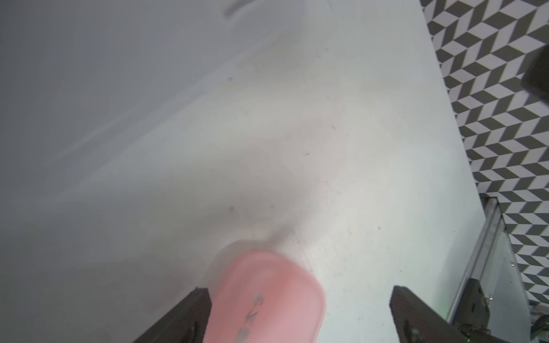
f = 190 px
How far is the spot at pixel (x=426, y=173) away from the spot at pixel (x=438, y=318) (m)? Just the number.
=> 0.251
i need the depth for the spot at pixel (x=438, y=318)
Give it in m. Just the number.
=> 0.069
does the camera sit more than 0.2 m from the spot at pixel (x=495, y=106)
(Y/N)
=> Y
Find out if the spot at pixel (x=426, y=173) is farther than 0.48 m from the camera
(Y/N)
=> N
